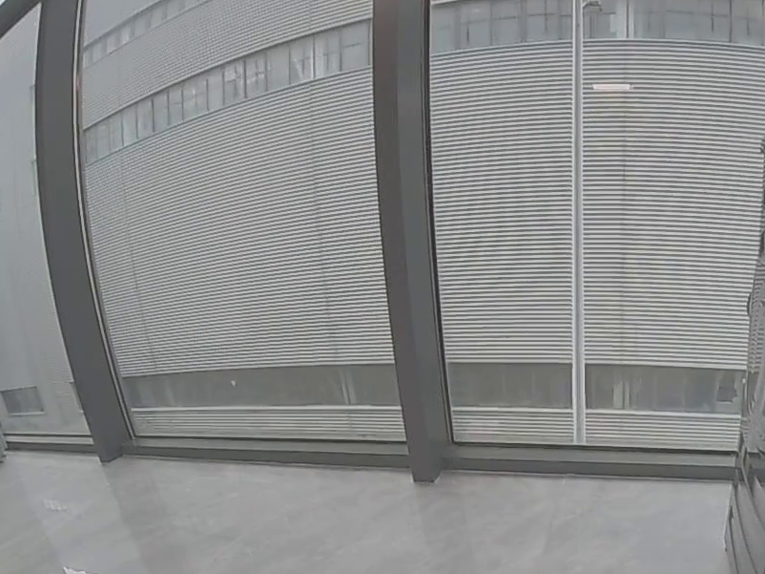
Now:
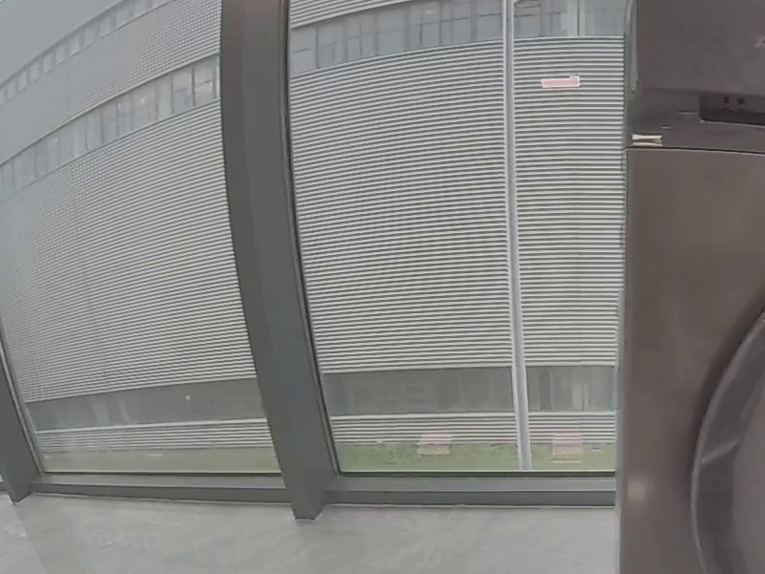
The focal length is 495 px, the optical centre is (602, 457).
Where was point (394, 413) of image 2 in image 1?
[512, 388]
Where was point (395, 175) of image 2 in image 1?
[531, 174]
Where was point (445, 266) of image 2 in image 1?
[572, 259]
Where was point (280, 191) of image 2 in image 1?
[422, 181]
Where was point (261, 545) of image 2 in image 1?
[385, 503]
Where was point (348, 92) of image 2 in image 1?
[489, 96]
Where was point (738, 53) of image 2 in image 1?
out of view
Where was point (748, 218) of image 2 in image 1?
out of view
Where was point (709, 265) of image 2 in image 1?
out of view
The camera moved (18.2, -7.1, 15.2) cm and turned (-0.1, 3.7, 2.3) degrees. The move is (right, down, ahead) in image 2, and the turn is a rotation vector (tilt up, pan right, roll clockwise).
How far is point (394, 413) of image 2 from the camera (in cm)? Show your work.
Same point in image 1: (512, 388)
Lens distortion: too large to triangulate
Depth ≈ 121.7 cm
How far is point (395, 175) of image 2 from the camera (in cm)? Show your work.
Same point in image 1: (531, 174)
Lens distortion: too large to triangulate
Depth ≈ 96.5 cm
